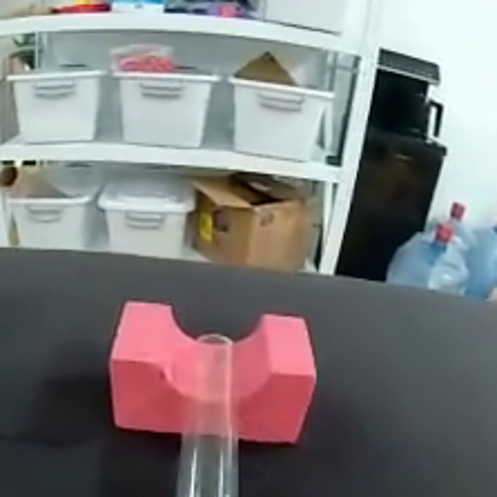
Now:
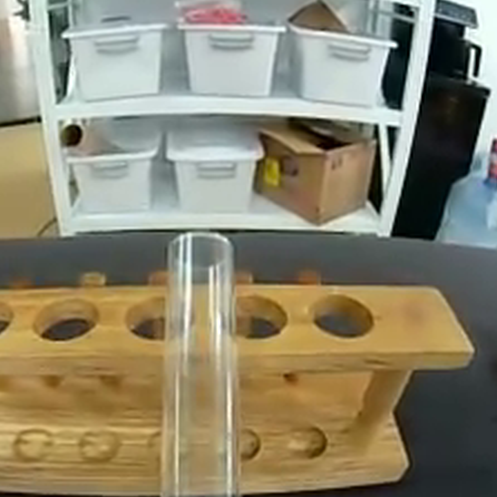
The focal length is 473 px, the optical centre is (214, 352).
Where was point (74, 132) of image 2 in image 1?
[10, 173]
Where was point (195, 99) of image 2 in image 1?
[129, 147]
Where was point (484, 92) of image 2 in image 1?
[441, 151]
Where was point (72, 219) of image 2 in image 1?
hidden
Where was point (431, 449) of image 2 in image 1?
out of view
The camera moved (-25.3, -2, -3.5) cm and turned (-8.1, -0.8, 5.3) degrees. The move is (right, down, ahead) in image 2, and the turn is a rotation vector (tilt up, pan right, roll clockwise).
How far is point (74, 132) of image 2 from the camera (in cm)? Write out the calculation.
In image 1: (10, 173)
Lens distortion: too large to triangulate
Depth by eye ≈ 129.7 cm
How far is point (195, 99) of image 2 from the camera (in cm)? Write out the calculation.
In image 1: (129, 147)
Lens distortion: too large to triangulate
Depth by eye ≈ 123.8 cm
